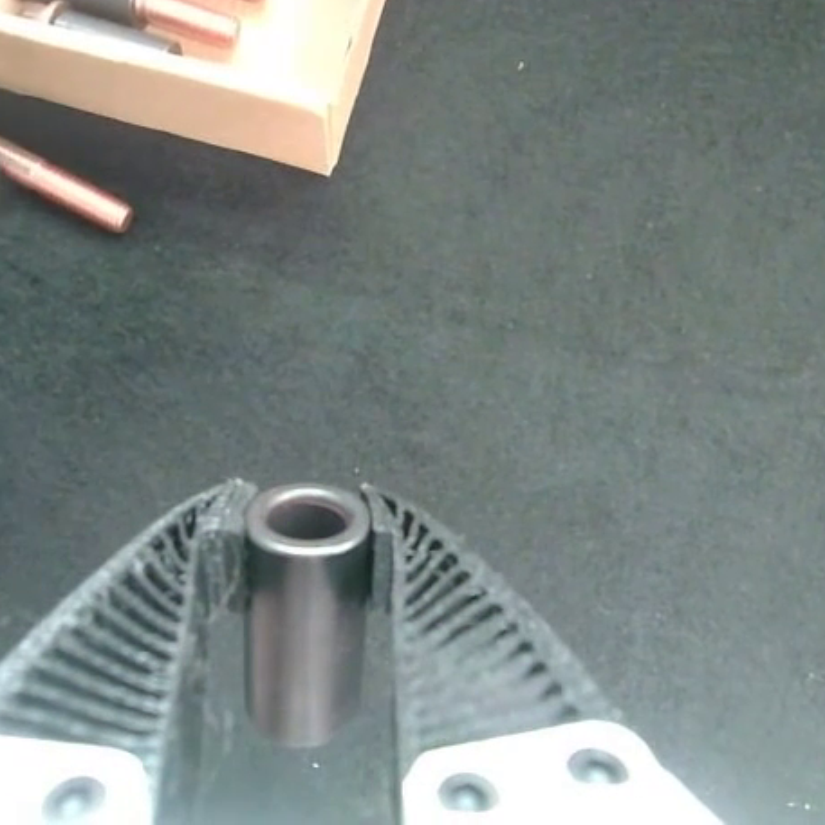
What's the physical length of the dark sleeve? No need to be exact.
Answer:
43 millimeters
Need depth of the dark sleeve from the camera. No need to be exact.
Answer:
121 millimeters
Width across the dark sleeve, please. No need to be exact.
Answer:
19 millimeters
